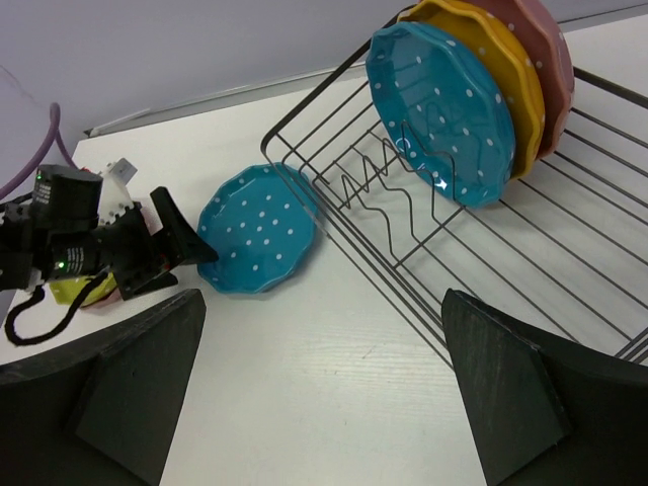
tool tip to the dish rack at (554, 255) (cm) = 33
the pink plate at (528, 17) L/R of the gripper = right
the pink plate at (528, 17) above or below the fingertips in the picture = above
